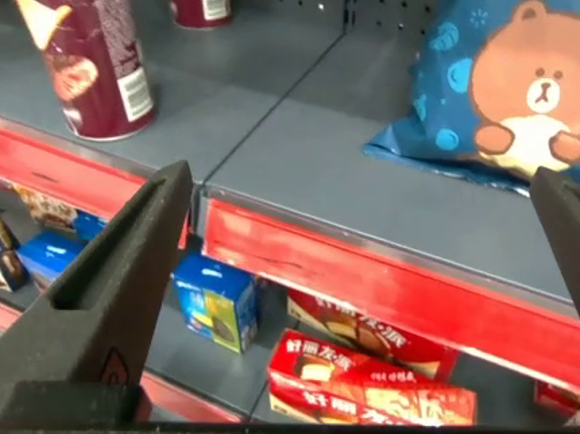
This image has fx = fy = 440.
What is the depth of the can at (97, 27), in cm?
28.1
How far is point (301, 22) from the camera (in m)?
0.510
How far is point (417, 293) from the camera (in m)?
0.271
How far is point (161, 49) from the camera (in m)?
0.439
